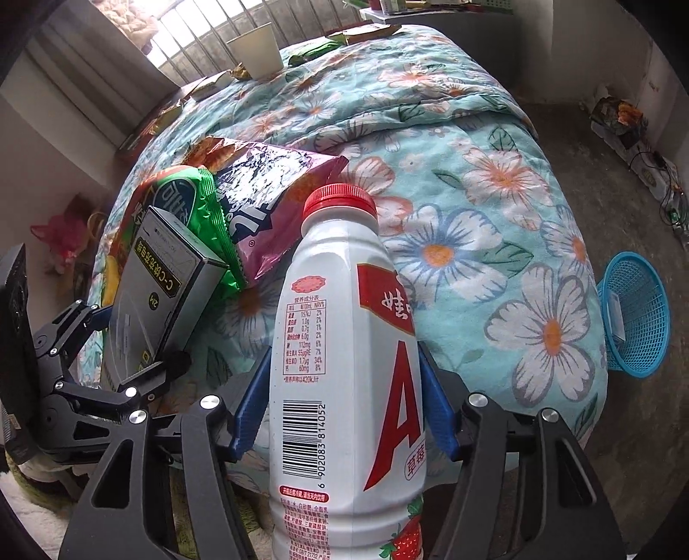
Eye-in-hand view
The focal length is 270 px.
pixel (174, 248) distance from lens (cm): 14
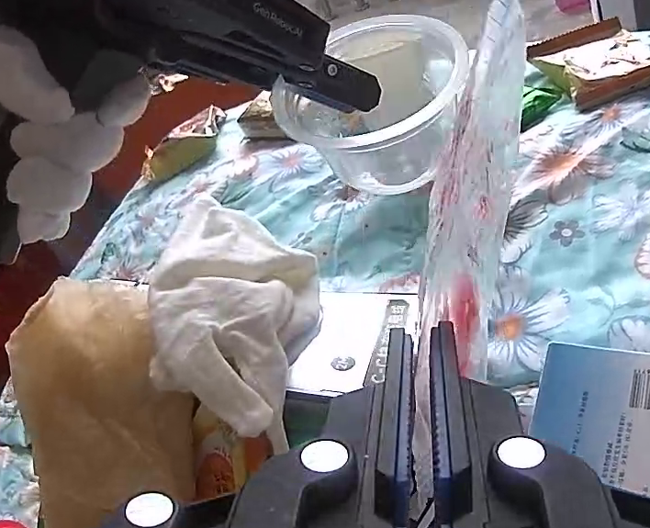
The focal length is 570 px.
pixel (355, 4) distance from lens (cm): 221
